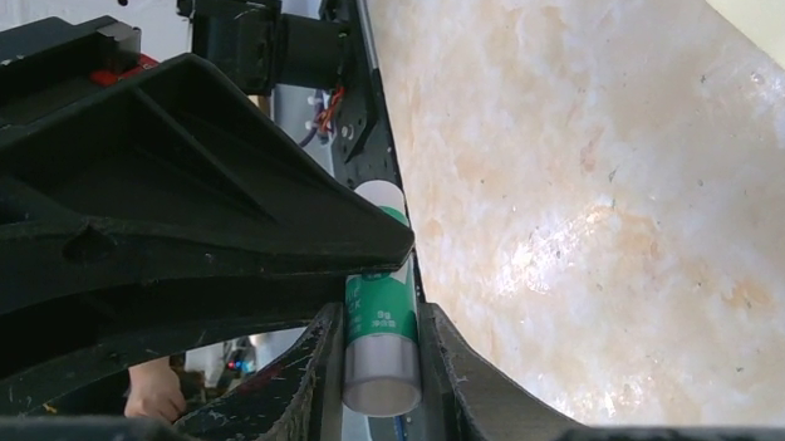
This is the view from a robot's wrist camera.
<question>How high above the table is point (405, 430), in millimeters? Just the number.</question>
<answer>0</answer>
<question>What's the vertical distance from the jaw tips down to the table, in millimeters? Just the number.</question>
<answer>113</answer>
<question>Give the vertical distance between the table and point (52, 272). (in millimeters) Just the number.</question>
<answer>189</answer>
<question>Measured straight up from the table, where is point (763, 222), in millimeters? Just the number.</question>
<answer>0</answer>
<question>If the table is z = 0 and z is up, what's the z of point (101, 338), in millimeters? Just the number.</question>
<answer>182</answer>
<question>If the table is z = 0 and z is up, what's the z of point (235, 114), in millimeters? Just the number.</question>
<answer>152</answer>
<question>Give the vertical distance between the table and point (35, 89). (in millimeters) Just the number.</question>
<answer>197</answer>
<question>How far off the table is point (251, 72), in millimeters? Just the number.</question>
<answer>97</answer>
